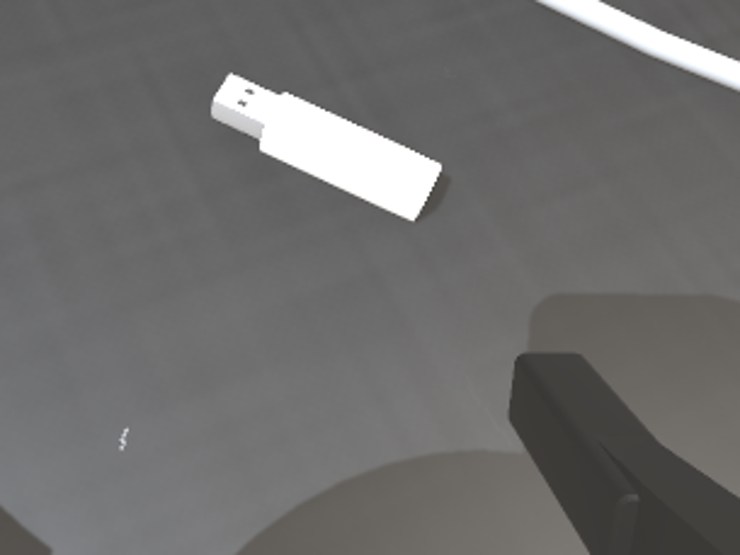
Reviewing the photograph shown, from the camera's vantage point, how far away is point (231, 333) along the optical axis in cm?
17.7

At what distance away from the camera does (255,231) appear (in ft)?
0.618

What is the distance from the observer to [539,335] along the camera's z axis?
0.194m

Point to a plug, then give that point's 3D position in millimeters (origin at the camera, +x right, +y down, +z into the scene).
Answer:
[328,146], at (-8, -26, 188)

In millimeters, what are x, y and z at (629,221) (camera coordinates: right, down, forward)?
(55, -12, 213)

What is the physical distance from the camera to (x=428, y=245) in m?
0.197

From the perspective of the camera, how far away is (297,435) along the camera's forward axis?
17.1 cm

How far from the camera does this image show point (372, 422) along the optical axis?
17.6cm

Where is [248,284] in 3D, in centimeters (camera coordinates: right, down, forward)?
(-2.3, 0.1, 18.2)

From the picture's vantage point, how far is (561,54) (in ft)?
0.760

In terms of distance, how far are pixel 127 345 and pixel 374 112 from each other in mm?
78

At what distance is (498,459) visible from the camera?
0.587ft
